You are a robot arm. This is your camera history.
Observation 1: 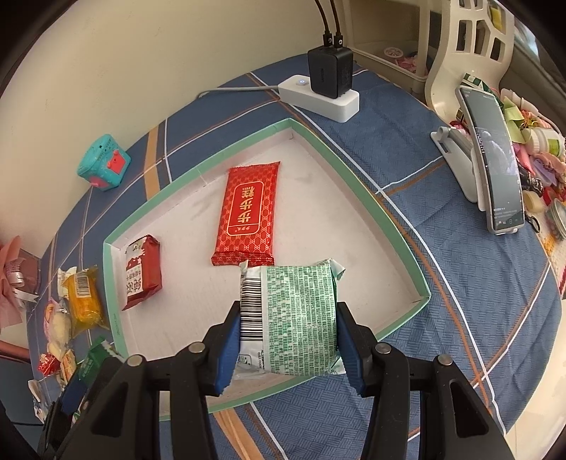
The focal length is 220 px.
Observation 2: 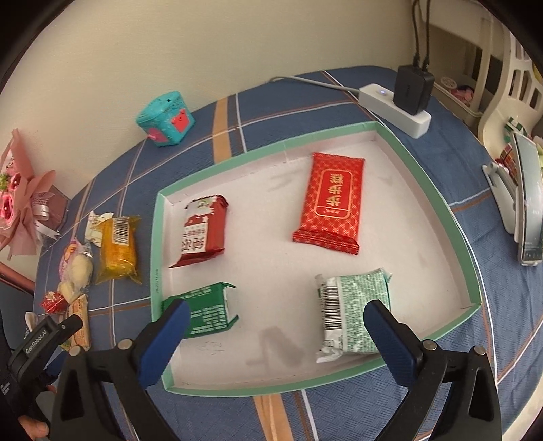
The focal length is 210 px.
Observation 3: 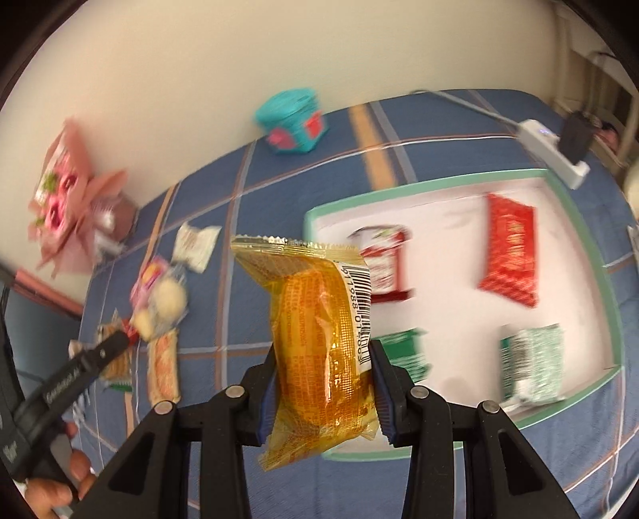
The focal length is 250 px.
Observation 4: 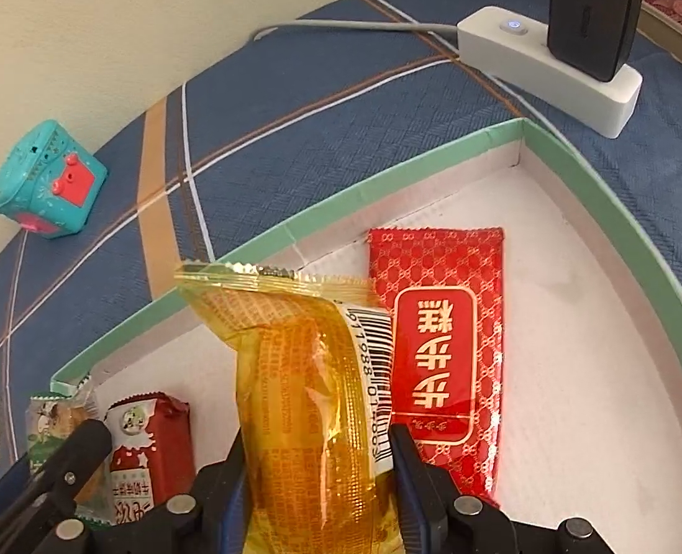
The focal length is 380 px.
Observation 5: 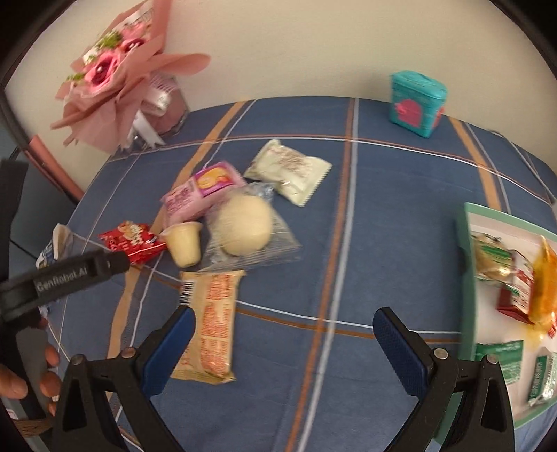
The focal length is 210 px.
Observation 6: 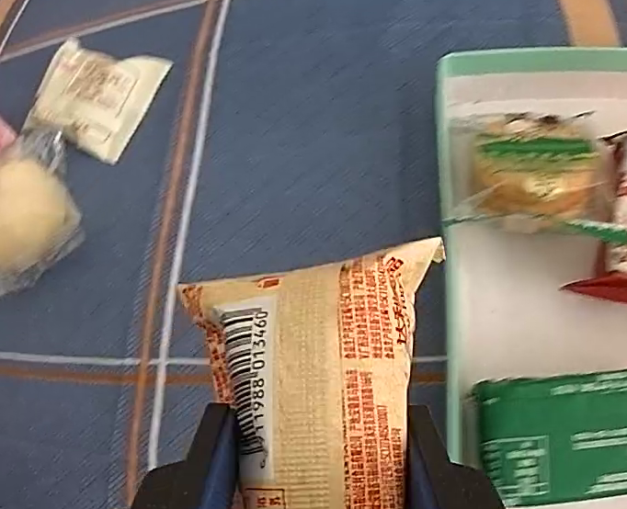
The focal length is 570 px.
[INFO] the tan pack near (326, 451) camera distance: 102 mm
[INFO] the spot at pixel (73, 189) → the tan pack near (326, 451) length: 245 mm
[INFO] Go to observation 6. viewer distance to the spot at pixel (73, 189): 292 mm
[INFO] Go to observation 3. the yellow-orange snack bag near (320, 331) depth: 87 mm
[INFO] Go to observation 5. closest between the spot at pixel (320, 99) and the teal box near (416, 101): the teal box near (416, 101)
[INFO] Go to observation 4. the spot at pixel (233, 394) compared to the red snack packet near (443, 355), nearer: the red snack packet near (443, 355)
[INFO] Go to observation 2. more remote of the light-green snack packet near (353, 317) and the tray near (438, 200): the tray
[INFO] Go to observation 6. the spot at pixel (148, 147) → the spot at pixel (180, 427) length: 149 mm
